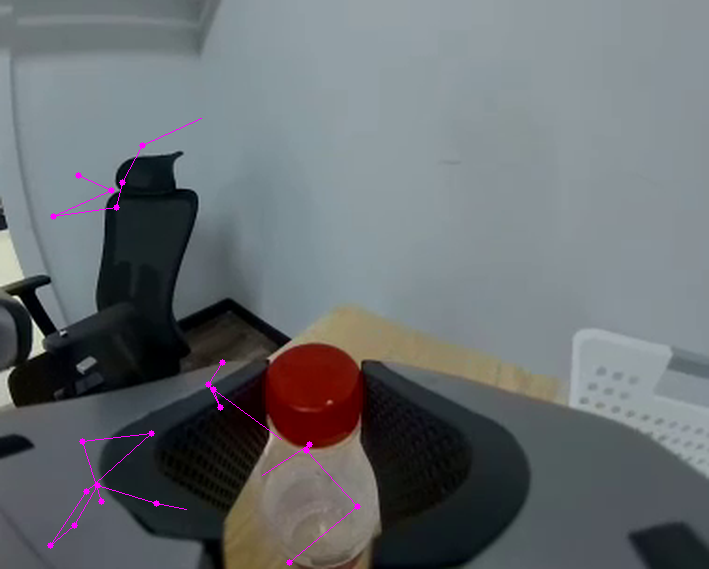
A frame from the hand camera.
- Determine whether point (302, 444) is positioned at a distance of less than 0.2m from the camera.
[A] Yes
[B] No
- [A] Yes
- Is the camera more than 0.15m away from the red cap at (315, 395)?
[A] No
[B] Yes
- [A] No
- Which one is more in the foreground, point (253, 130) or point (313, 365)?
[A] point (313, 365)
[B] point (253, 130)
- [A] point (313, 365)
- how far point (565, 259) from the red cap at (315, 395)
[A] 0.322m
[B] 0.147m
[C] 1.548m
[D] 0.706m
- [D] 0.706m
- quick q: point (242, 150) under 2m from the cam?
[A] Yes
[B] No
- [A] Yes
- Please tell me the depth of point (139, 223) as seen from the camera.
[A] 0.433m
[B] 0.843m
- [B] 0.843m
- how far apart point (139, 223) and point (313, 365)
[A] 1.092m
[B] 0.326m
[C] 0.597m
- [A] 1.092m
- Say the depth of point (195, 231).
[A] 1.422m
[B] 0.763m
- [A] 1.422m
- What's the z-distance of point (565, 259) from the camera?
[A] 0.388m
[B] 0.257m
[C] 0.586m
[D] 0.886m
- [C] 0.586m
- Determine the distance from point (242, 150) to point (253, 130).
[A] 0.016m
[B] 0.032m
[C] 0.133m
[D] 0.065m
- [C] 0.133m
